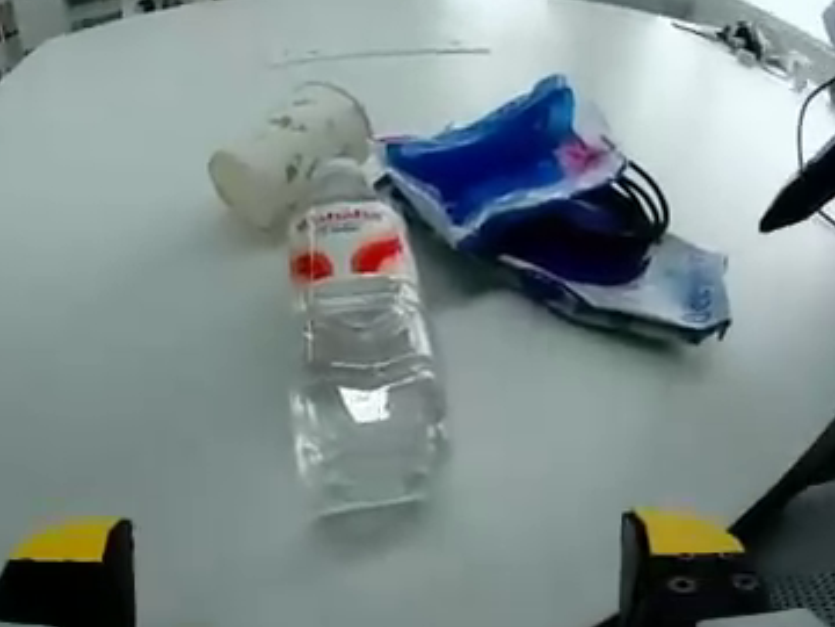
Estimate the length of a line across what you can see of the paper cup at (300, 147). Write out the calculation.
Physical size ≈ 9.7 cm
Edges: (228, 204), (358, 103)
Size in pixels = √((358 - 228)² + (204 - 103)²) = 165 px
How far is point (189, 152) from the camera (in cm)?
35.2
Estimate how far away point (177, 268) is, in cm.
25.6
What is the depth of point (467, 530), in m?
0.161
